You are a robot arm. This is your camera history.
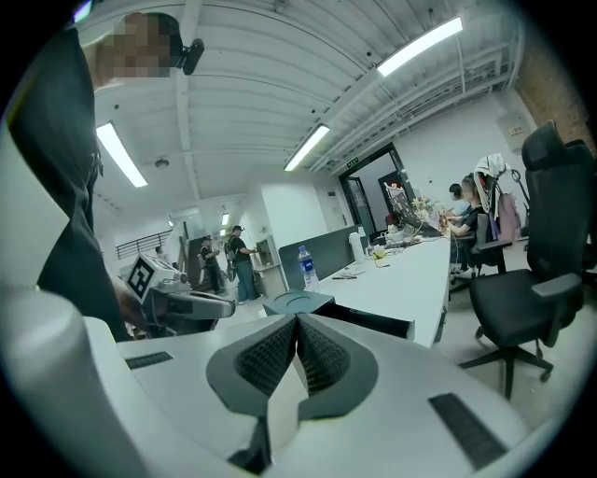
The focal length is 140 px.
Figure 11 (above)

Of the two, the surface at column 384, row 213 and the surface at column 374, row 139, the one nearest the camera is the surface at column 374, row 139.
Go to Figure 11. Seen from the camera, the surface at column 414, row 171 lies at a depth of 8.2 ft.
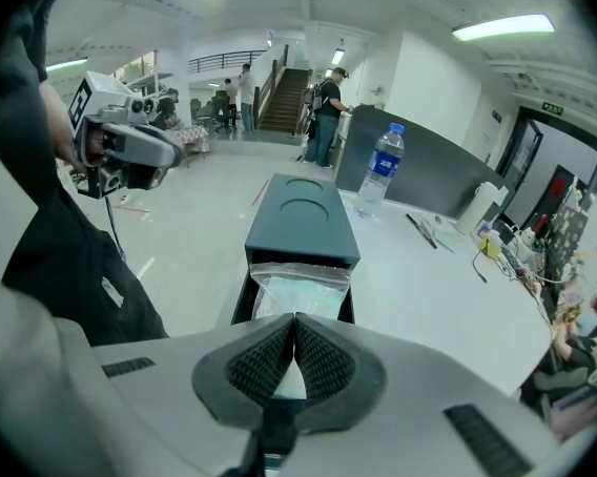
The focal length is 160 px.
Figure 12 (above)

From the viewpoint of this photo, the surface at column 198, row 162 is 6.7 ft away.
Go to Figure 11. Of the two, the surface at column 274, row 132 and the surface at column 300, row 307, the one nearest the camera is the surface at column 300, row 307.
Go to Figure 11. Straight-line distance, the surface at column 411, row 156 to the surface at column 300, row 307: 13.0 ft.
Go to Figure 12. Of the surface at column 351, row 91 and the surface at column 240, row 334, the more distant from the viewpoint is the surface at column 351, row 91.
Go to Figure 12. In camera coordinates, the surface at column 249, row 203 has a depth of 5.0 ft.
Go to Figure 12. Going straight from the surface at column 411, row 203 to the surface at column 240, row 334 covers 1.9 ft.
